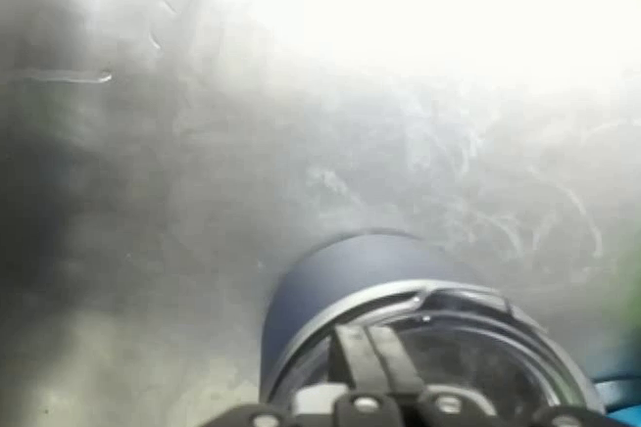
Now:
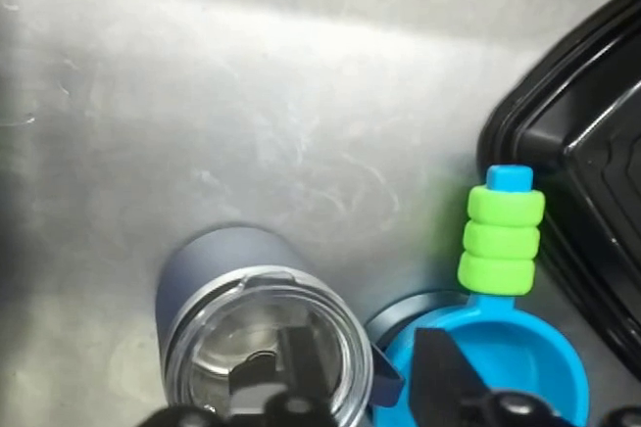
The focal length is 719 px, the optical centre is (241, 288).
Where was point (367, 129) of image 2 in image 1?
[568, 135]
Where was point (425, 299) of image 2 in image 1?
[625, 387]
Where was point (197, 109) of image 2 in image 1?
[328, 83]
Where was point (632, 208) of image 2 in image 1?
out of view
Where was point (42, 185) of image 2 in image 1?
[109, 167]
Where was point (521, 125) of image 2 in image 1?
out of view
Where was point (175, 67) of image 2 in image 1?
[306, 22]
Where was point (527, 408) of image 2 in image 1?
on the gripper
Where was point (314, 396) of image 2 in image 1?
on the gripper
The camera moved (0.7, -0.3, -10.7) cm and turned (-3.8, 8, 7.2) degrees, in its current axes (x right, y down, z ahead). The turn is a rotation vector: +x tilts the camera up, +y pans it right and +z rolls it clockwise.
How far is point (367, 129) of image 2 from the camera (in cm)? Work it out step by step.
In image 1: (568, 135)
Lens distortion: small
Without the rotation = (568, 135) rotated by (3.8, -8, -7.2) degrees = (435, 61)
Parallax in x = 435 - 367 = 68 px
Pixels from centre = 435 - 241 = 194 px
Depth = (focal length * move right - pixels from centre * move ahead) / parallax = (719 * 0.7 - 194 * (-10.7)) / 68 = (503.3 - (-2075.8)) / 68 = 2579.1 / 68 = 37.9 cm
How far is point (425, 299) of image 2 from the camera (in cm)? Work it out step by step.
In image 1: (625, 387)
Lens distortion: small
Without the rotation = (625, 387) rotated by (3.8, -8, -7.2) degrees = (509, 295)
Parallax in x = 509 - 425 = 84 px
Pixels from centre = 509 - 241 = 268 px
Depth = (focal length * move right - pixels from centre * move ahead) / parallax = (719 * 0.7 - 268 * (-10.7)) / 84 = (503.3 - (-2867.6)) / 84 = 3370.9 / 84 = 40.1 cm
